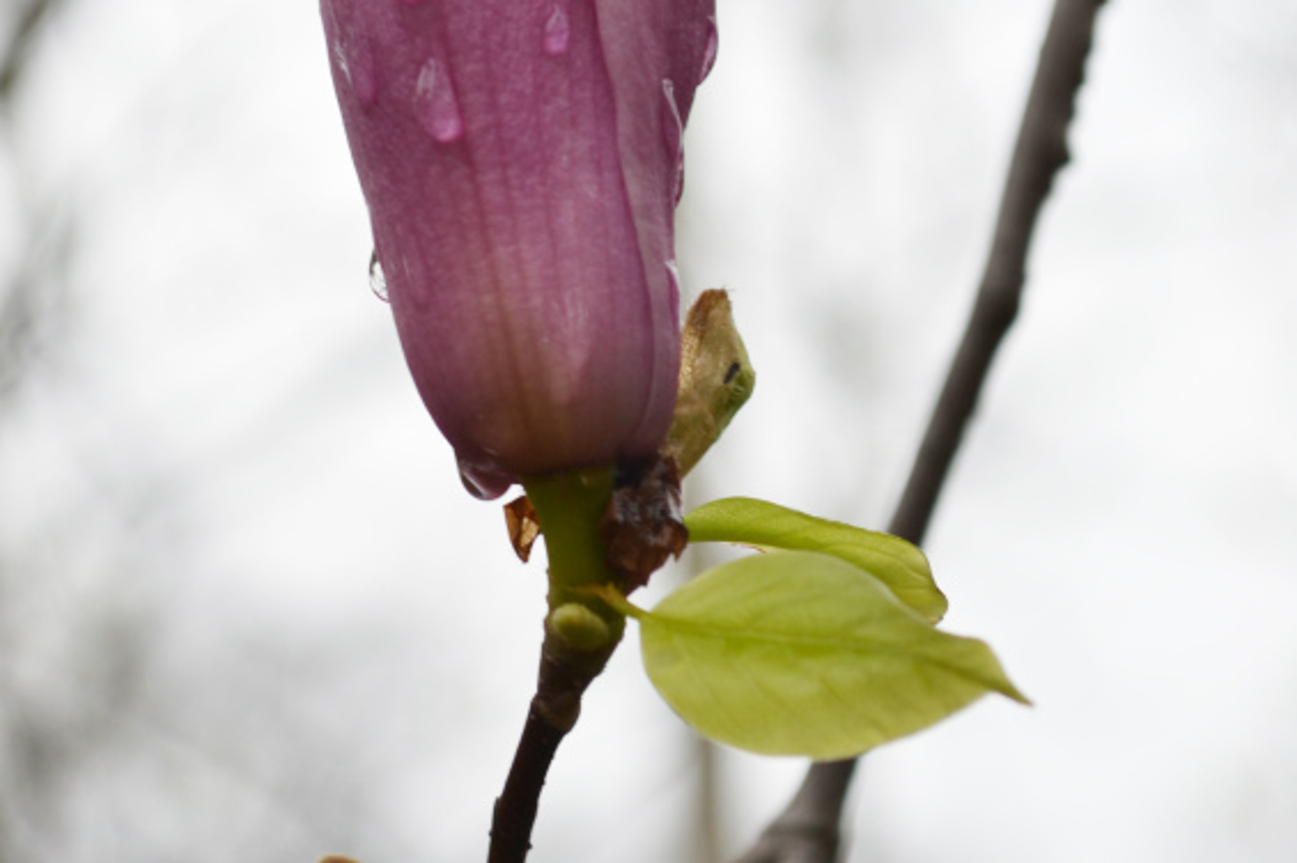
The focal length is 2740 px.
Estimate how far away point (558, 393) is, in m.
0.21
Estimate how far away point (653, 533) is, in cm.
21.2
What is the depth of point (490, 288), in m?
0.21
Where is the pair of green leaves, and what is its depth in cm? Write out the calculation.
Position in the image: (809, 639)
Edges: (643, 611), (1020, 694)
Apparent span = √((1020 - 643)² + (694 - 611)²) = 386 px
Physical span ≈ 2.9 cm
Distance from the camera = focal length × physical span / apparent span = 2740 × 2.9 / 386 = 20.6 cm
